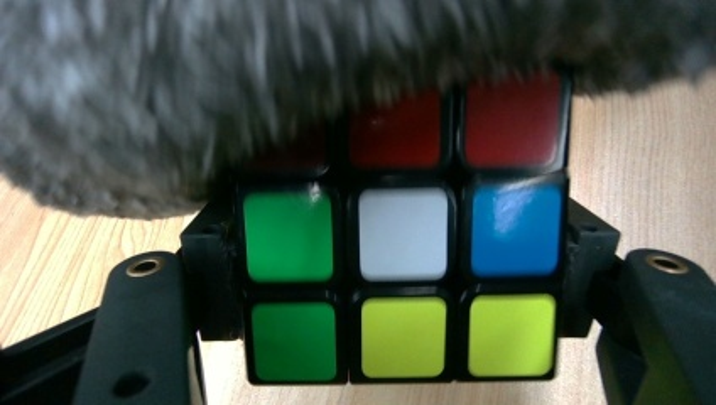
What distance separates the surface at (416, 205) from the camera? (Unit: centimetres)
7.0 centimetres
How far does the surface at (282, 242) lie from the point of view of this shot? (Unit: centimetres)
7.1 centimetres
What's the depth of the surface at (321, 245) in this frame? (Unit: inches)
2.8 inches
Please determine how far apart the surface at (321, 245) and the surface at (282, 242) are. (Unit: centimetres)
0.8 centimetres
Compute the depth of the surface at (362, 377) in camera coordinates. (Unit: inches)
3.0 inches
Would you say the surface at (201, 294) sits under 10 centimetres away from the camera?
yep
